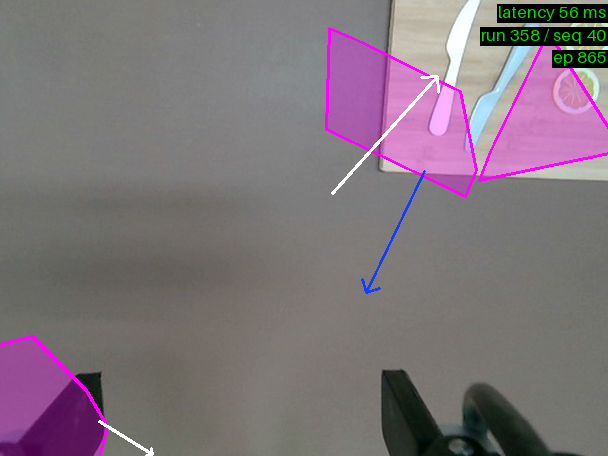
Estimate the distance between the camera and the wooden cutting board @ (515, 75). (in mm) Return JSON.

{"result_mm": 601}

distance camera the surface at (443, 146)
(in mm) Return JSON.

{"result_mm": 611}

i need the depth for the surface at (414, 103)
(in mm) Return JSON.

{"result_mm": 597}

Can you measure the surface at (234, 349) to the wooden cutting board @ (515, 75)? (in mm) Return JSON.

{"result_mm": 514}

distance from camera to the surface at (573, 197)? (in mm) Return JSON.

{"result_mm": 656}

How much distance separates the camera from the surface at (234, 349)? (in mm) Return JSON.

{"result_mm": 658}

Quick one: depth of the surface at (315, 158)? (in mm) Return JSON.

{"result_mm": 613}

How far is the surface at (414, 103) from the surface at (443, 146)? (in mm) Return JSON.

{"result_mm": 67}

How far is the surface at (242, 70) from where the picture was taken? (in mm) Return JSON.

{"result_mm": 582}

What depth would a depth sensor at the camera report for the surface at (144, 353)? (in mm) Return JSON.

{"result_mm": 648}

